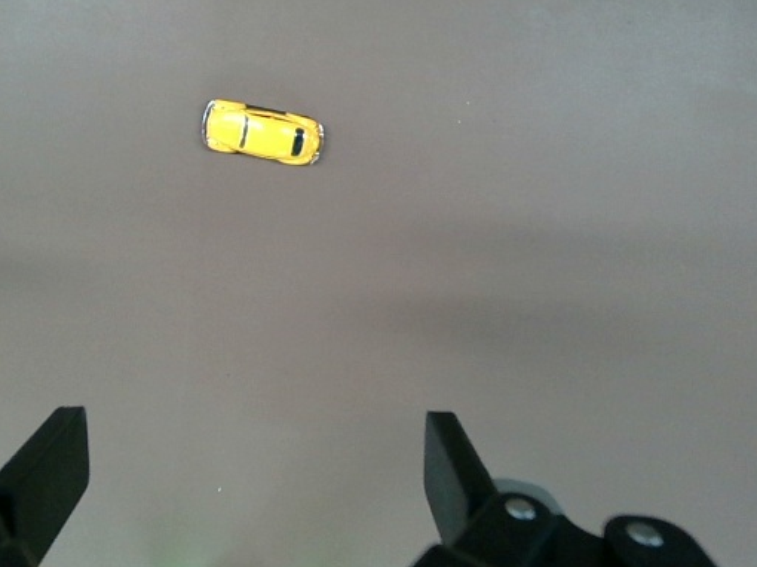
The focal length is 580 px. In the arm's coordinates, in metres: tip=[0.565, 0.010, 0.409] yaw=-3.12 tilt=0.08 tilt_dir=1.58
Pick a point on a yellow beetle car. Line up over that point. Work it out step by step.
Yellow beetle car: pixel (270, 134)
Spot straight below the gripper: (284, 193)
Offset right in the image ≈ -0.010 m
Offset up in the image ≈ 0.059 m
Image right, in the arm's axes = (cos(yaw), sin(yaw)) = (cos(-3.12), sin(-3.12)) = (-1.000, -0.022)
Image up, in the arm's axes = (-sin(yaw), cos(yaw)) = (0.022, -1.000)
Move = offset right × image right + offset up × image up = -0.010 × (-1.000, -0.022) + 0.059 × (0.022, -1.000) = (0.011, -0.059) m
Target = tip + move = (0.565, 0.010) + (0.011, -0.059) = (0.576, -0.049) m
Distance to move = √(0.011² + (-0.059)²) = 0.060 m
Lined up before moving (within 0.02 m)? 0.060 ≥ 0.02, so no
